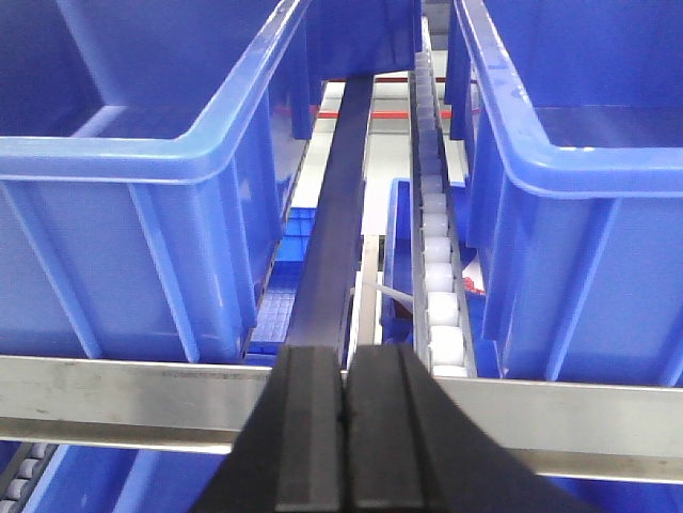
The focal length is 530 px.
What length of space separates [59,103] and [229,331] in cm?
47.1

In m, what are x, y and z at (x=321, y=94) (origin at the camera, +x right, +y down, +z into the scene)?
(-0.024, -0.185, 0.686)

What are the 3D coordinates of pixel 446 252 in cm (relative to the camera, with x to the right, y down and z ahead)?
(9.0, 1.2, 45.1)

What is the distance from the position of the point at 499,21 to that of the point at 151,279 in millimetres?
496

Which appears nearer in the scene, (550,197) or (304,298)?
(550,197)

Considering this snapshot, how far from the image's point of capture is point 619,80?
0.625 meters

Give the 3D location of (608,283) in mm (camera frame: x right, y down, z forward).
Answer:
(136, 23, 272)

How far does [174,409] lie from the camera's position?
0.356 meters

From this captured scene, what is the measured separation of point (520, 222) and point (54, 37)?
615 millimetres

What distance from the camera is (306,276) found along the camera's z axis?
39.3 cm

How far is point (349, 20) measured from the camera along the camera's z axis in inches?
26.24

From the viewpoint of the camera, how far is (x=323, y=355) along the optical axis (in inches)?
4.20

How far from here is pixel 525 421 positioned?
333 millimetres

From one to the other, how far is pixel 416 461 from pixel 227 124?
222 mm

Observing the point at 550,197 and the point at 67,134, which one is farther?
the point at 67,134

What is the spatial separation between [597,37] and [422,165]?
253 mm

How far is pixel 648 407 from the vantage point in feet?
1.045

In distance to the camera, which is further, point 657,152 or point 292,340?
point 292,340

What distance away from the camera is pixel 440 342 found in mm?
370

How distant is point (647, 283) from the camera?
10.63 inches

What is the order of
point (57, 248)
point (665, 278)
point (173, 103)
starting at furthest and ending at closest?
1. point (173, 103)
2. point (57, 248)
3. point (665, 278)

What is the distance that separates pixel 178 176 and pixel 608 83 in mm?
565

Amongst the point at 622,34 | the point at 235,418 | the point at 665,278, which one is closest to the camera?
the point at 665,278
